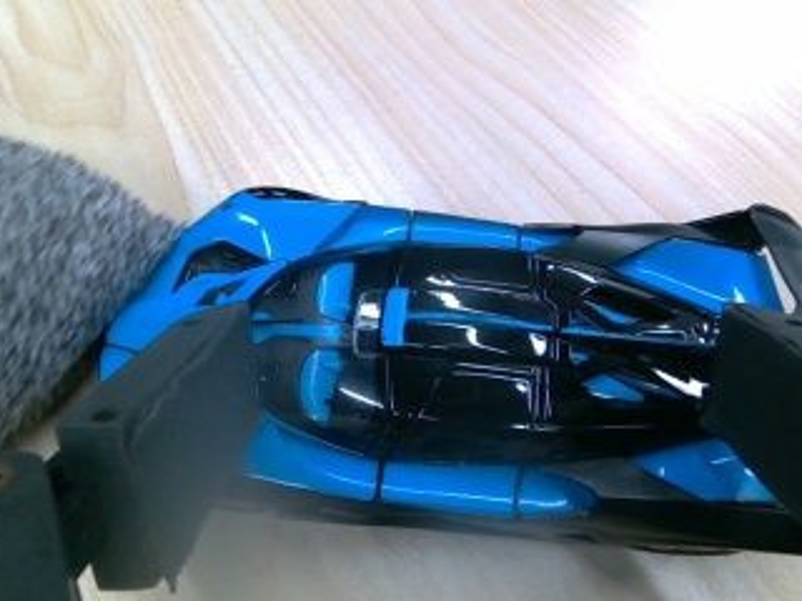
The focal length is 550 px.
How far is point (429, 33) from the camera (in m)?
0.188
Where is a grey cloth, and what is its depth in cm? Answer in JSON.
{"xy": [33, 244], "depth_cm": 10.5}
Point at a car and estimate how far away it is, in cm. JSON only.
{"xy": [487, 349], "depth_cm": 9.4}
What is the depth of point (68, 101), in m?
0.165
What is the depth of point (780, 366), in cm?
7.2
